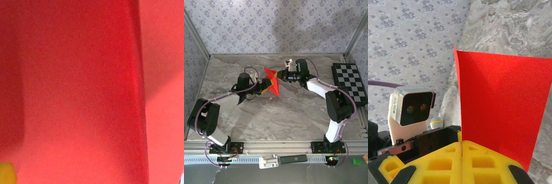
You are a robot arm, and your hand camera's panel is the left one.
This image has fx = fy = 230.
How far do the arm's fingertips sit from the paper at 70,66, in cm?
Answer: 4.8
